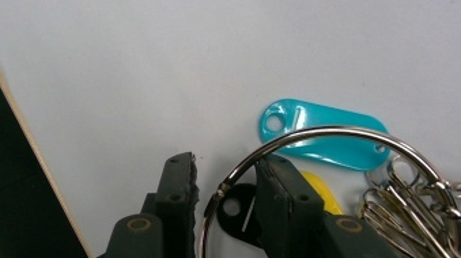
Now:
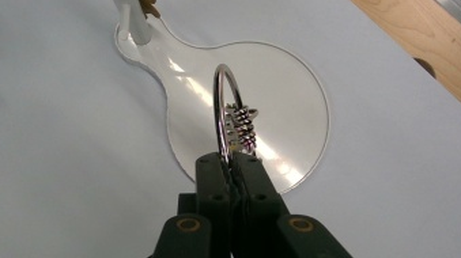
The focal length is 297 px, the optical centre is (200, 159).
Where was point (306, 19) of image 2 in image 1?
out of view
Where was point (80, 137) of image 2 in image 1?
out of view
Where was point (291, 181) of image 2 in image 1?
out of view
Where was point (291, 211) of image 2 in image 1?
out of view
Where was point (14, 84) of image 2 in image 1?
out of view
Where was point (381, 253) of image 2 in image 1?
out of view
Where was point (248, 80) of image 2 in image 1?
out of view
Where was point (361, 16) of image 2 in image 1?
out of view
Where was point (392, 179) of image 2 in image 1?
out of view
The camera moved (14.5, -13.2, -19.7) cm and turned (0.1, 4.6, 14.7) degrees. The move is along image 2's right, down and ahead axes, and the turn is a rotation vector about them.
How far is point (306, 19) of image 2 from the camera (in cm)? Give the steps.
Same point in image 1: out of view, so can't triangulate
Estimated depth ~ 32.4 cm
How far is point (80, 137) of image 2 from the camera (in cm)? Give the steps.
Same point in image 1: out of view, so can't triangulate
Estimated depth ~ 32.5 cm
